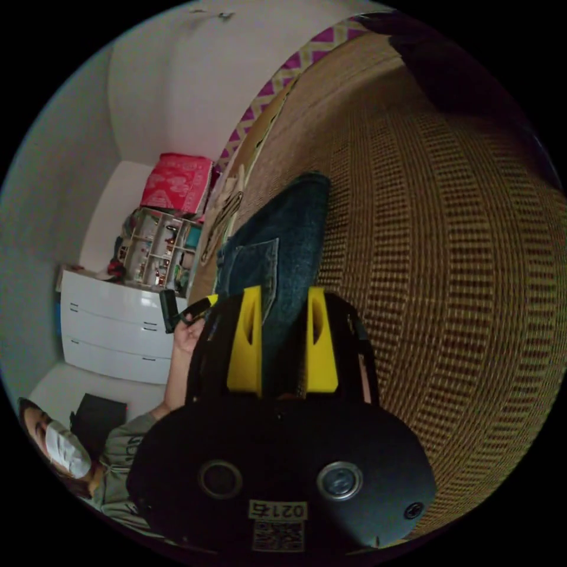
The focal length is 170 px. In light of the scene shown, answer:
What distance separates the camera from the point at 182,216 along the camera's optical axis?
2.158m

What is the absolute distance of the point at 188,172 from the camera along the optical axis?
187.6 cm

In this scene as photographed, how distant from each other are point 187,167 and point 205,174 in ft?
1.052

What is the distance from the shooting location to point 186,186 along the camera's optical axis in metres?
1.931

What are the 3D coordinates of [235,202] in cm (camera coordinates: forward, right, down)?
(56.0, -18.7, -31.6)

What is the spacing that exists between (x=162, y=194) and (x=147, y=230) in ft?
2.017

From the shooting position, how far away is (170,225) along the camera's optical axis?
216.5cm

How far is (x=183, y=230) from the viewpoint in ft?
7.479

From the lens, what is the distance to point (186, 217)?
2.173 metres

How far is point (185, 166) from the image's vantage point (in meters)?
1.832

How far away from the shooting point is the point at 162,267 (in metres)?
2.205

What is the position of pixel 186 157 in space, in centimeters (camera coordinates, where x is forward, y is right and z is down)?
(180.2, -148.7, -194.6)

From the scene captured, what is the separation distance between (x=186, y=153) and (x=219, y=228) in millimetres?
2420

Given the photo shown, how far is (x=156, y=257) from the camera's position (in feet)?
7.001

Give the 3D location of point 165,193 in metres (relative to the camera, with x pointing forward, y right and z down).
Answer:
(1.837, -1.749, -1.367)
